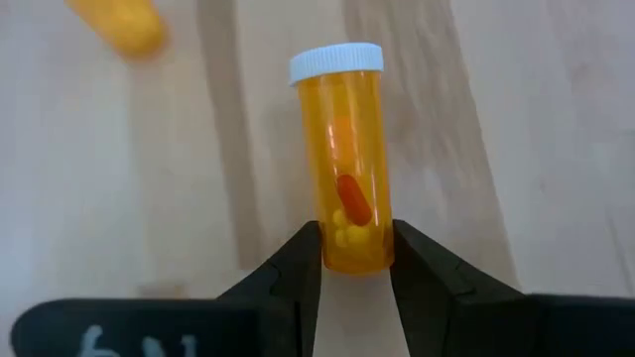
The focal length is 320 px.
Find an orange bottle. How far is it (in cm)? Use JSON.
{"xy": [349, 160], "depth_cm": 8.9}
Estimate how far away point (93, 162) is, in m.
0.112
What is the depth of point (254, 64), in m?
0.121
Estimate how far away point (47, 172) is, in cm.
11.1
